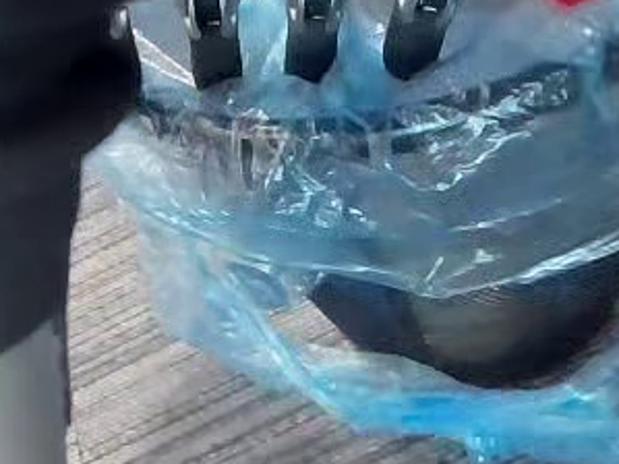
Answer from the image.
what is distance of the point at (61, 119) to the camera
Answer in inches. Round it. 2 inches
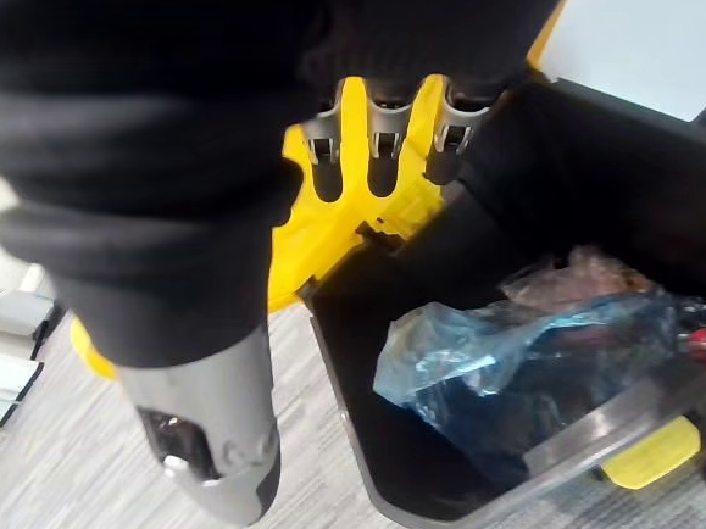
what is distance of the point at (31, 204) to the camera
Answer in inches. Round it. 3 inches
